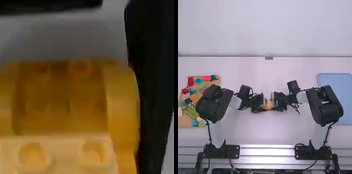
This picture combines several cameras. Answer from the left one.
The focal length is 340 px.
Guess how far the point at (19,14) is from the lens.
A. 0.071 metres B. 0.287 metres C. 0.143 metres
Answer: C.
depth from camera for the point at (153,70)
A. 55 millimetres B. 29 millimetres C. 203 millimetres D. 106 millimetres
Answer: D.
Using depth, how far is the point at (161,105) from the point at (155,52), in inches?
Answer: 0.7 inches
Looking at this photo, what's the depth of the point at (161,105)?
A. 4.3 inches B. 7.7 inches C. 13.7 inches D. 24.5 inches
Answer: A.
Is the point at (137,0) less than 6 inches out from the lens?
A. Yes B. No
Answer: A.
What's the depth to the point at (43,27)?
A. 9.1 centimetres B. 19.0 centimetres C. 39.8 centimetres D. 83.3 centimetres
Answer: B.
